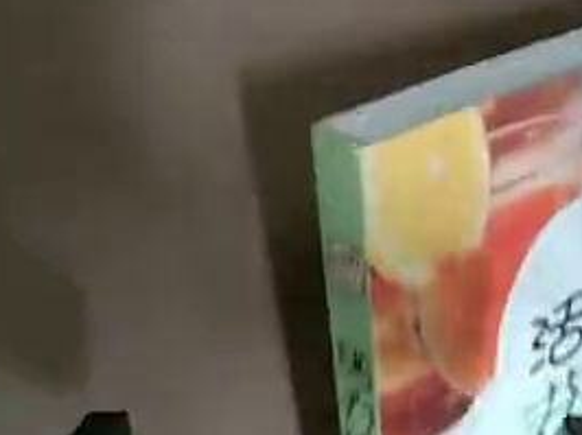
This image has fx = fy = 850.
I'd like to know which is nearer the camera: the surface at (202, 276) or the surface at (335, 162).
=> The surface at (335, 162) is closest.
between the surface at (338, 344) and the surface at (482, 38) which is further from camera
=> Farther: the surface at (482, 38)
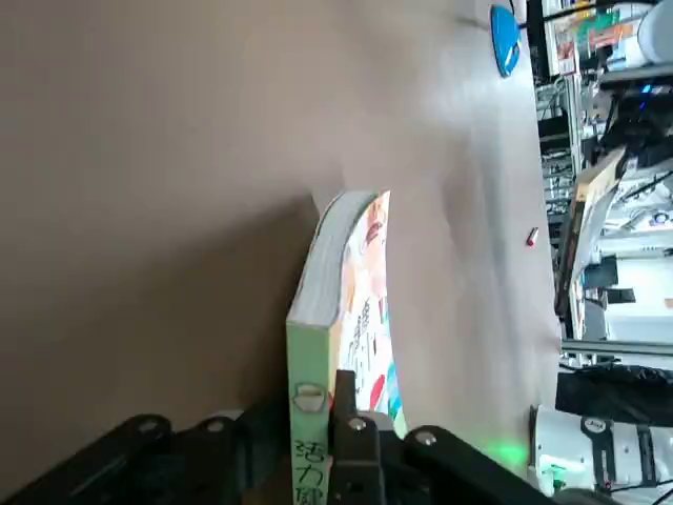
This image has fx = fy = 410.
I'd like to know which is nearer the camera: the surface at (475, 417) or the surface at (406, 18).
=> The surface at (406, 18) is closest.
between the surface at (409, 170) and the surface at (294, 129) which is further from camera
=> Farther: the surface at (409, 170)
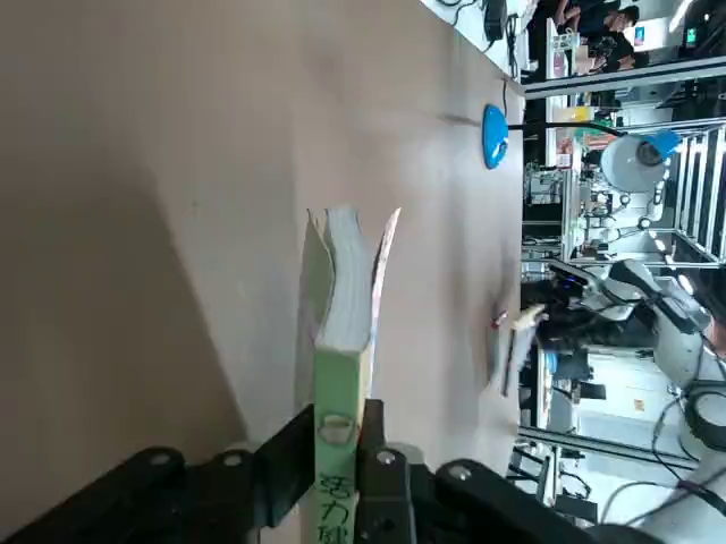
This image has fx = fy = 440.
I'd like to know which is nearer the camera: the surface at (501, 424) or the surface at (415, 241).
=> The surface at (415, 241) is closest.
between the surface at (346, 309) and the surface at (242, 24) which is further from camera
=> Farther: the surface at (242, 24)
